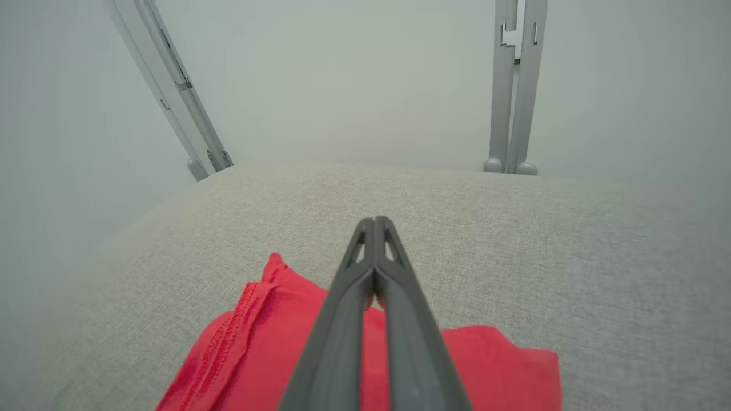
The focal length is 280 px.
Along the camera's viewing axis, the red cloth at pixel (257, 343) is 16.3 centimeters out.
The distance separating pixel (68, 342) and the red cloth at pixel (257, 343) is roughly 25.0 centimeters.
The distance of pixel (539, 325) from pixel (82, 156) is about 108.3 centimeters.
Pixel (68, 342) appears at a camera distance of 25.8 centimeters.
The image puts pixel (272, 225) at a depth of 33.1 centimeters.
